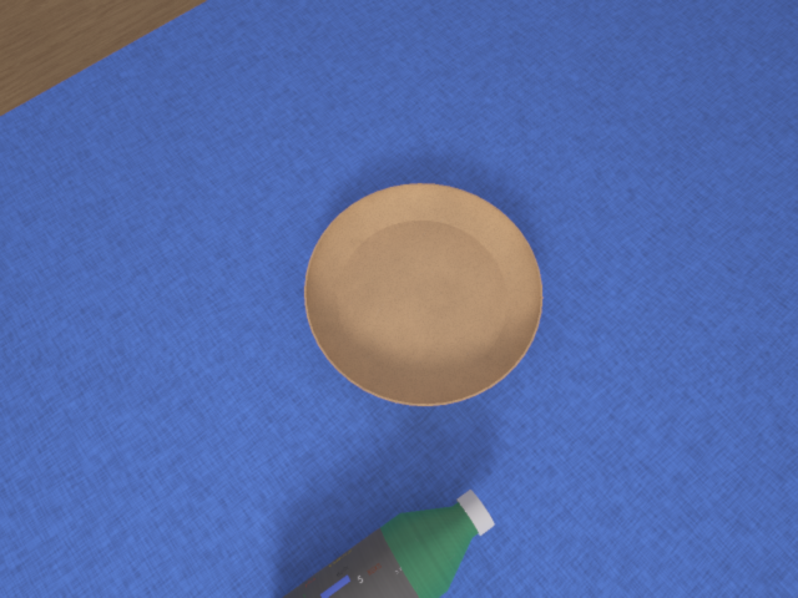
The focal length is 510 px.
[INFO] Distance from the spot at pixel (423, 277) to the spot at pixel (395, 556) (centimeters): 23.8
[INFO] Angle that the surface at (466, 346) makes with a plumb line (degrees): 90
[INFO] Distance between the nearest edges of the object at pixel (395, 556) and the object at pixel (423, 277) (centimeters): 6.7
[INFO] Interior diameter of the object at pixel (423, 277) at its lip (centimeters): 20.7
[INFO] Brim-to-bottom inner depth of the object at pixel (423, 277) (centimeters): 2.5
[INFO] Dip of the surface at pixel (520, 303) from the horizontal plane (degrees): 32
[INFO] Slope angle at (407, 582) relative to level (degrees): 12
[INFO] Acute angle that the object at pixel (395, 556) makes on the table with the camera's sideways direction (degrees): 34
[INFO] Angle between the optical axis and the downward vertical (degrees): 20
